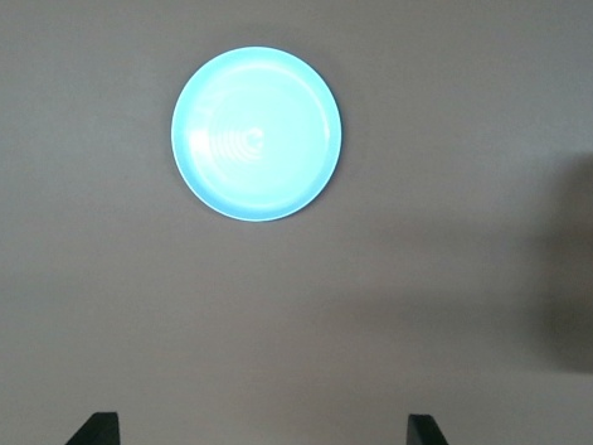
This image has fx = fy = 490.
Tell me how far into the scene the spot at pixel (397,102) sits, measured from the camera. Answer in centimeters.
54.8 cm.

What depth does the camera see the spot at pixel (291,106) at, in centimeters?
54.4 cm.

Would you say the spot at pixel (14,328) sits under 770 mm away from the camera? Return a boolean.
True

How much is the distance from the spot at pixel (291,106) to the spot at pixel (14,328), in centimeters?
42.7 cm.

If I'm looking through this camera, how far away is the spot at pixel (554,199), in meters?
0.552 m.

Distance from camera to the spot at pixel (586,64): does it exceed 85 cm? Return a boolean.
False

